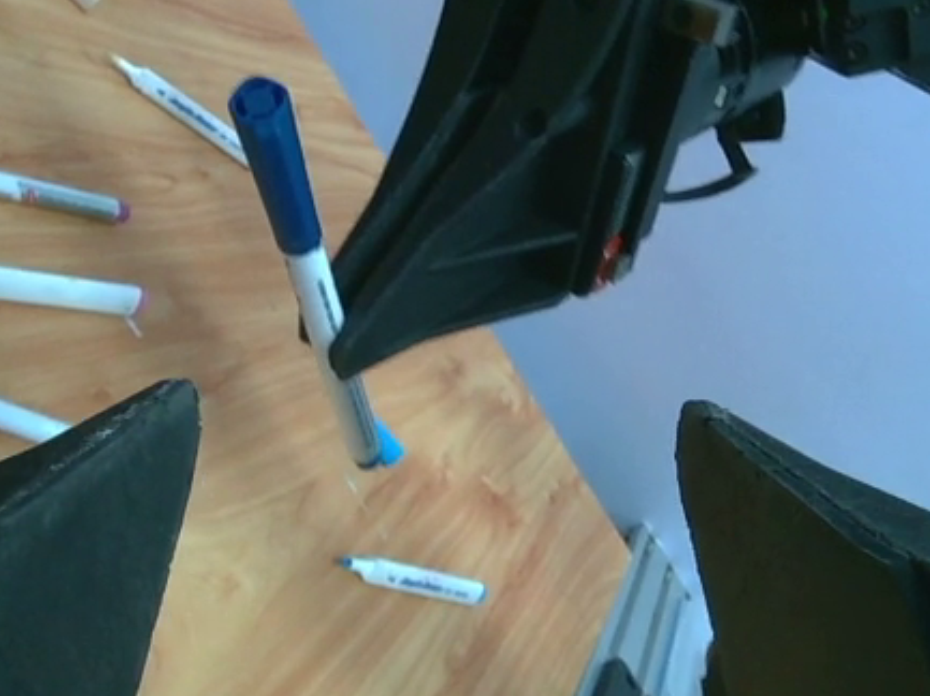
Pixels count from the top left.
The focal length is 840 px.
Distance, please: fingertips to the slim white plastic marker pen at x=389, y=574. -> approximately 27.7 cm
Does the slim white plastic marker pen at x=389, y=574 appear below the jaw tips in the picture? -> yes
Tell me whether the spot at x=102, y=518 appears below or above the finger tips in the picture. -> below
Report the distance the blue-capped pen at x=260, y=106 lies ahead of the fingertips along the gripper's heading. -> approximately 5.5 cm
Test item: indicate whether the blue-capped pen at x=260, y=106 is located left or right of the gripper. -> left
